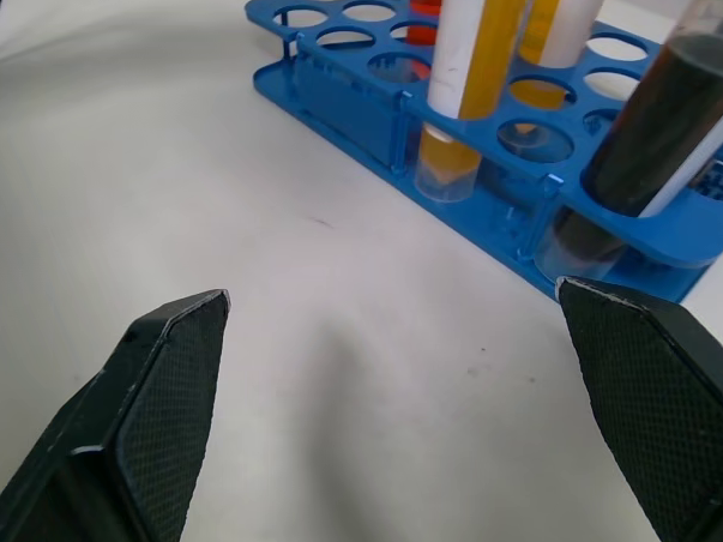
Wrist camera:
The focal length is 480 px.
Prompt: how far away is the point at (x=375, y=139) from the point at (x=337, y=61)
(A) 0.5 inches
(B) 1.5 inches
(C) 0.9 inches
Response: B

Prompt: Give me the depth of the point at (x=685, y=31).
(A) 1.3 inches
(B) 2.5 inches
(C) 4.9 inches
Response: C

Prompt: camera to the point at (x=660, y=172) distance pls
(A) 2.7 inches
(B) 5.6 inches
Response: B

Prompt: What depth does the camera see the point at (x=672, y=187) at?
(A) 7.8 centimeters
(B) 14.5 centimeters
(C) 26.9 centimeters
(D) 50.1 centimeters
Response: B

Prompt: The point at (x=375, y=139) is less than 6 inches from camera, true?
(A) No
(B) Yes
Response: A

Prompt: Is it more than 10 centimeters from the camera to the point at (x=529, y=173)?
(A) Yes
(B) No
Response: A

